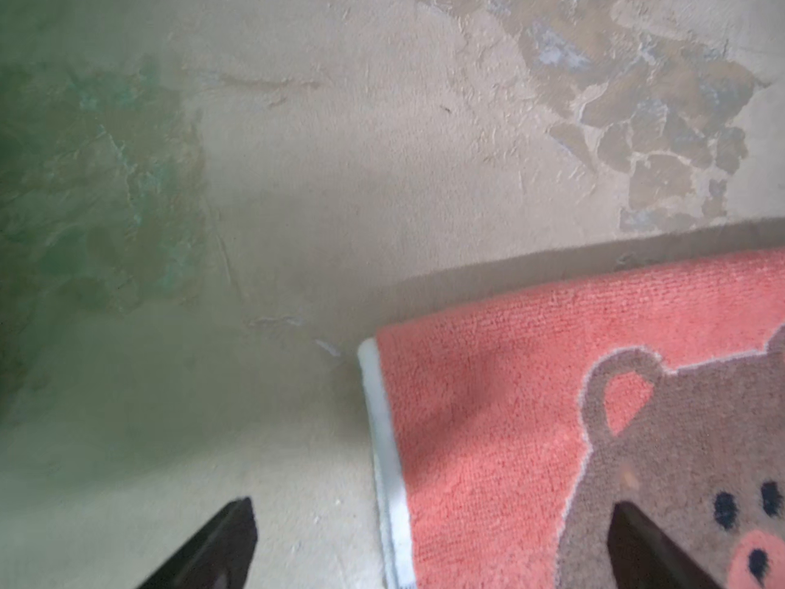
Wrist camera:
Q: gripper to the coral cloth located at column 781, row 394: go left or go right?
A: Right
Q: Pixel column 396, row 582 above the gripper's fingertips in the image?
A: Nope
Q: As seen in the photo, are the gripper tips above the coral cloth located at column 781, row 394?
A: Nope
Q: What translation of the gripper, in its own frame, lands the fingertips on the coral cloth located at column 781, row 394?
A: Right: 0.139 m / down: 0.032 m / forward: 0.056 m
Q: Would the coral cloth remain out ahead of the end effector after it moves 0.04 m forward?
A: Yep
